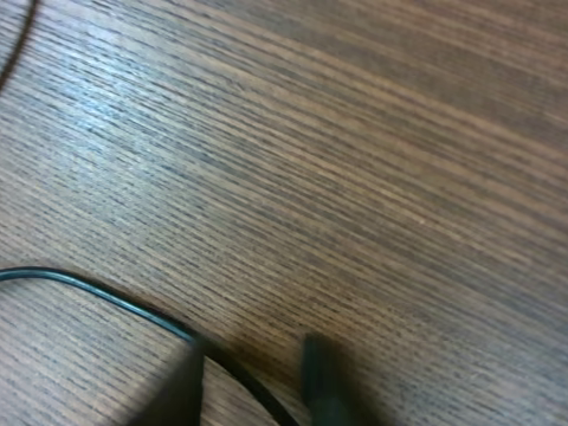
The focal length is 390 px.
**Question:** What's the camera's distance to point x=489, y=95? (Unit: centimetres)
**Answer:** roughly 9.6 cm

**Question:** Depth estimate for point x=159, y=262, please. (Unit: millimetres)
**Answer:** roughly 105 mm

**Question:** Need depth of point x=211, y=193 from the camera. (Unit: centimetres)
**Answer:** roughly 10.4 cm

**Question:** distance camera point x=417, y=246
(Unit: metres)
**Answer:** roughly 0.097 m

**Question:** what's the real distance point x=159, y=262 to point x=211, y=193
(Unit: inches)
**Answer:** roughly 1.0 in

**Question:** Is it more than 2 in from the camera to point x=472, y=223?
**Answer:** yes

